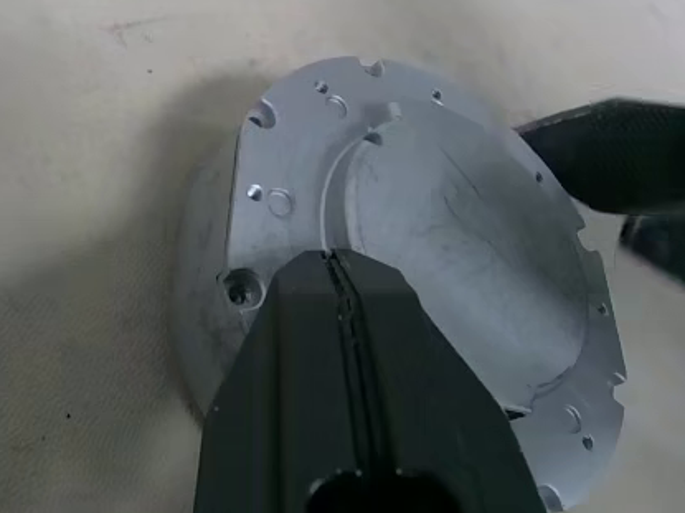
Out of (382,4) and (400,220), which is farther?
(382,4)

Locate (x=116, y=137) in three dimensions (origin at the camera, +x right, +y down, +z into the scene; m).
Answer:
(-0.047, -0.025, 0.131)

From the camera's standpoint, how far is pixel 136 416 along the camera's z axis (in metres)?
0.11

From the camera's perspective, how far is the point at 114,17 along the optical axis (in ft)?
0.47

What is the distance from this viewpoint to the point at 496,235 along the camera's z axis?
0.13m

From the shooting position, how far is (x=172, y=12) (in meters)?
0.15

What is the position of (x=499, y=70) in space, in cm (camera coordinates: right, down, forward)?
(5.5, -6.7, 23.5)

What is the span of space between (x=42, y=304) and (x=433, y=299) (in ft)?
0.22

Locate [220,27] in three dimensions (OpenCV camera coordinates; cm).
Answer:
(-3.1, -5.9, 16.2)

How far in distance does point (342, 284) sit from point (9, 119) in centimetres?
7.9

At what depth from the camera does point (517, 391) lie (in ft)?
0.39

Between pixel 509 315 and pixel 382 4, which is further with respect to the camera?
pixel 382 4

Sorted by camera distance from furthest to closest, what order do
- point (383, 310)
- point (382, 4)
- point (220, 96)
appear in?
point (382, 4)
point (220, 96)
point (383, 310)

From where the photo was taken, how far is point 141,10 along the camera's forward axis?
0.487 ft

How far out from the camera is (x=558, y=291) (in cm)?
13.5

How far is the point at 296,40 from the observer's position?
0.18 meters

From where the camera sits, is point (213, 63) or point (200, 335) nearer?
point (200, 335)

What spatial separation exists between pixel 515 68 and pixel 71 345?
19.1 centimetres

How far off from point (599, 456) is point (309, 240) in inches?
2.59

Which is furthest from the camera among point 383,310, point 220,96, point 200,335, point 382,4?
point 382,4

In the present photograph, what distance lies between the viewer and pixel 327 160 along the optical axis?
0.392ft

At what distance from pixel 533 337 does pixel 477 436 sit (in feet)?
0.21
